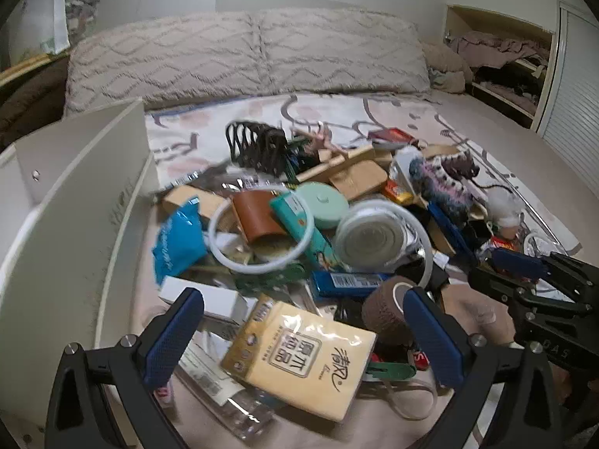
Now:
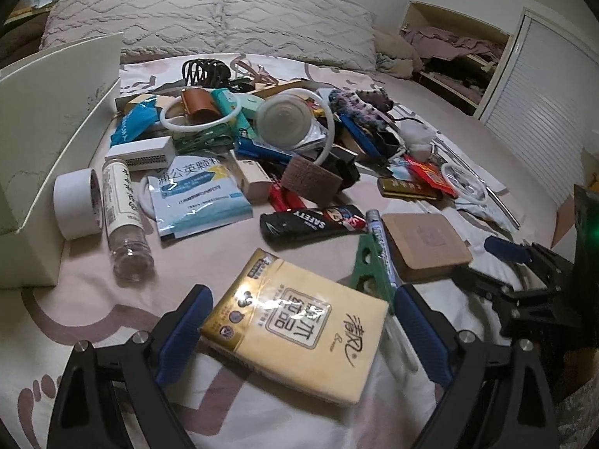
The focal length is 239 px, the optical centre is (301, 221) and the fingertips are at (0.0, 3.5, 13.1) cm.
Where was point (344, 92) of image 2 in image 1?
[425, 160]
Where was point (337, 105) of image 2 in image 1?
[422, 185]
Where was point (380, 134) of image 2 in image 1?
[472, 224]
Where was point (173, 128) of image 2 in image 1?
[231, 267]
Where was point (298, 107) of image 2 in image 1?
[386, 225]
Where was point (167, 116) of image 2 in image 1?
[218, 230]
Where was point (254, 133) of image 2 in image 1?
[333, 253]
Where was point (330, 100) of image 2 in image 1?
[412, 173]
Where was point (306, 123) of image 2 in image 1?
[396, 241]
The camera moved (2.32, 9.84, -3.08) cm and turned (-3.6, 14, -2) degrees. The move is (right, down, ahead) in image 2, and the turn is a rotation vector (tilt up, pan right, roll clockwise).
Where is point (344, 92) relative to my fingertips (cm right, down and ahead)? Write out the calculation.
Same point in image 1: (425, 160)
Lens distortion: too large to triangulate
Depth ≈ 28.3 cm
Right of the camera ≈ 5.7 cm
Down from the camera ≈ -17.3 cm
Offset = (right, down, depth) - fingertips = (5.7, -17.3, 28.3) - (0.0, 3.5, 13.1) = (5.7, -20.8, 15.2) cm
Between the fingers? no
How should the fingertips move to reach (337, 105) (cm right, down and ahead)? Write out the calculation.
Same point in image 1: (422, 185)
Lens distortion: too large to triangulate
Depth ≈ 27.3 cm
Right of the camera ≈ 4.5 cm
Down from the camera ≈ -14.5 cm
Offset = (right, down, depth) - fingertips = (4.5, -14.5, 27.3) - (0.0, 3.5, 13.1) = (4.5, -18.0, 14.2) cm
Between the fingers? no
